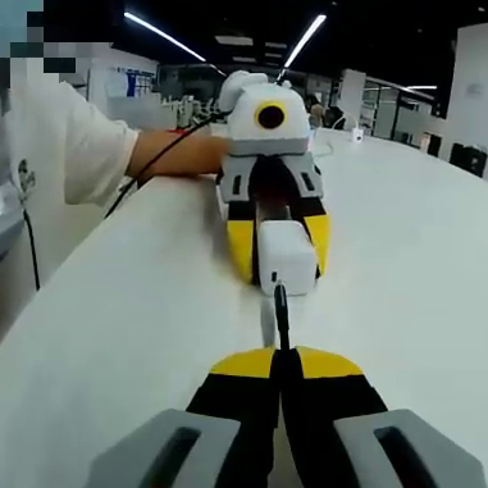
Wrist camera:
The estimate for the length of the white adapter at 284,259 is 2.2 inches.
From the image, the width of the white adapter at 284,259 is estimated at 1.5 inches.
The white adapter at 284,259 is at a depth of 6.8 inches.
